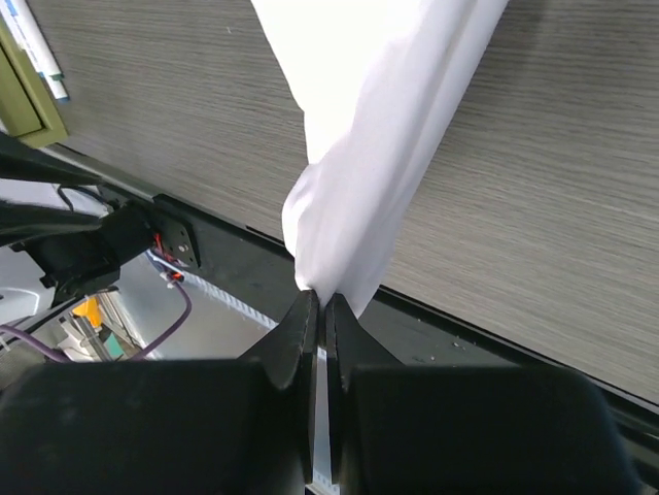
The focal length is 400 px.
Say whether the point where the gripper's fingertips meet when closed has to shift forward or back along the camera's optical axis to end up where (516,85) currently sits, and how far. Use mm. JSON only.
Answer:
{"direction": "forward", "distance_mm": 39}

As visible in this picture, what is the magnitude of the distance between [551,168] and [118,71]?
38.6 cm

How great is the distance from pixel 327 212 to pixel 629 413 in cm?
24.7

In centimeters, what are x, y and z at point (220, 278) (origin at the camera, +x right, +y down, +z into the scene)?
(-13.3, 3.8, 48.7)

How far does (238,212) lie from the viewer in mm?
393

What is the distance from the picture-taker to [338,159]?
0.156 meters

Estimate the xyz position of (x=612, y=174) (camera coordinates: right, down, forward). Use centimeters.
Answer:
(13.0, -3.3, 18.4)

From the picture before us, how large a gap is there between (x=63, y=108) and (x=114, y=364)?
0.596 meters

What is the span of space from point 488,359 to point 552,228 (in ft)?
0.402

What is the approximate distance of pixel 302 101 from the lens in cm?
24.9

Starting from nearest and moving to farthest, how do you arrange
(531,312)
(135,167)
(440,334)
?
(531,312)
(440,334)
(135,167)

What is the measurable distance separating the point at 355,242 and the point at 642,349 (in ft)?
0.631

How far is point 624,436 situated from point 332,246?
25.0 cm

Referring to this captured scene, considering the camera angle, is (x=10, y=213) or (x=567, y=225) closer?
(x=10, y=213)

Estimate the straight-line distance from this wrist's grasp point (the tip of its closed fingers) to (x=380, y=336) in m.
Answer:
0.222

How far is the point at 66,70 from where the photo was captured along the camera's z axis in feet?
1.464

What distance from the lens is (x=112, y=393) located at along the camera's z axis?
0.109 ft

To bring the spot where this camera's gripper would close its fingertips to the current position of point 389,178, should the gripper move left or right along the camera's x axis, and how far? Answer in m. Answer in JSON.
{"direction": "right", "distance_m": 0.024}

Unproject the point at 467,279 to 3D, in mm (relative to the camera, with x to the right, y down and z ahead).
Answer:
(91, 22, 268)

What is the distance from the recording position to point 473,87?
20.0 cm

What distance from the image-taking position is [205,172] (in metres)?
0.389

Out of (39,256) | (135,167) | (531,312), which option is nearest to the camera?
(531,312)

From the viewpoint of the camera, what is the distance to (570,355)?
25.2 cm

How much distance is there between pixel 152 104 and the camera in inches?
14.94

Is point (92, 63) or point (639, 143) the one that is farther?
point (92, 63)

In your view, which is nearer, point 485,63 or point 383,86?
point 383,86

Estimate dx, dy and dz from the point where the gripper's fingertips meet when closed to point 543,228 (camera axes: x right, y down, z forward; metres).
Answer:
(0.118, -0.028, 0.069)
